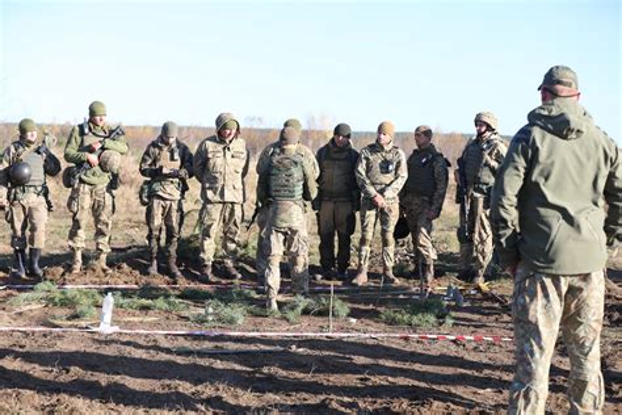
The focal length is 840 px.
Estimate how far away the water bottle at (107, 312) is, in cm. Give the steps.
Edges: (110, 291), (104, 332)
Actual size ≈ 44.4 cm
Size in pixels = √((110 − 104)² + (332 − 291)²) = 41 px
Depth = focal length × actual size ÷ size in pixels = 840 × 44.4 ÷ 41 = 909.7 cm
